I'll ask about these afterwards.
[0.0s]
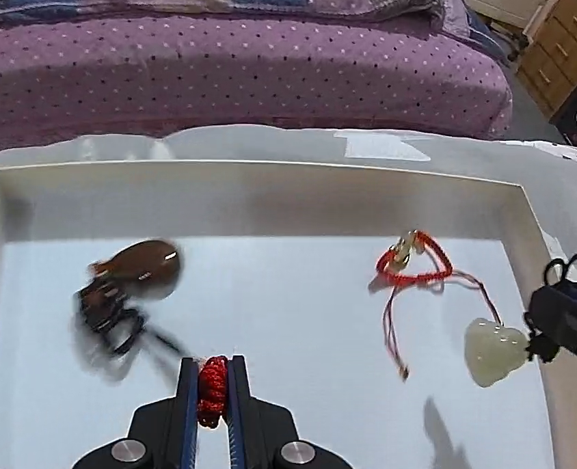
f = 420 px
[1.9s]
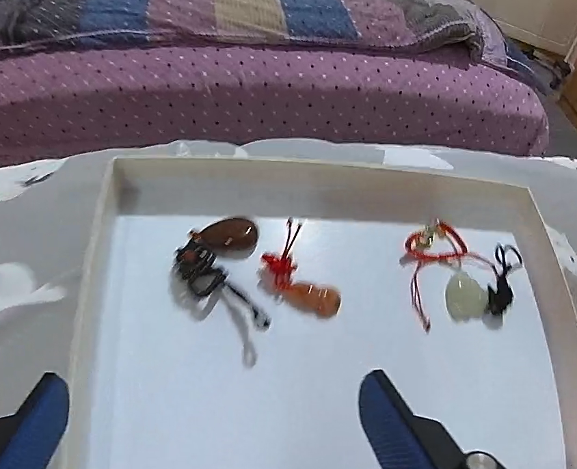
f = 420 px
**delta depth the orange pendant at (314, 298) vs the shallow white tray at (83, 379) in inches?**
2.6 inches

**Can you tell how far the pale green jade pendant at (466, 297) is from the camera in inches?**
10.9 inches

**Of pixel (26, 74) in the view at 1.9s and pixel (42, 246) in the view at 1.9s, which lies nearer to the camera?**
pixel (42, 246) in the view at 1.9s

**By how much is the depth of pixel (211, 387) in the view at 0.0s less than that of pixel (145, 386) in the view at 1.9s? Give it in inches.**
4.1 inches

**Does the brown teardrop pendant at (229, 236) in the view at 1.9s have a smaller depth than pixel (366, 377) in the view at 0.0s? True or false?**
false

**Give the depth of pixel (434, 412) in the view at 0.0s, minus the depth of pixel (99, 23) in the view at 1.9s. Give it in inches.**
-24.6 inches

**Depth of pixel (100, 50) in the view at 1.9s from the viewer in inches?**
32.6 inches

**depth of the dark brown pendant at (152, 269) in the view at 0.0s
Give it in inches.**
7.5 inches

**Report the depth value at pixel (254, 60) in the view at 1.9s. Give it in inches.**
34.5 inches

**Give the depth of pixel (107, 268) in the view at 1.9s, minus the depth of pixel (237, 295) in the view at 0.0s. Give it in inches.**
1.5 inches

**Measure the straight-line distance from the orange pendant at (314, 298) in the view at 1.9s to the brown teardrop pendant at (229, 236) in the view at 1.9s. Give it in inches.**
2.6 inches

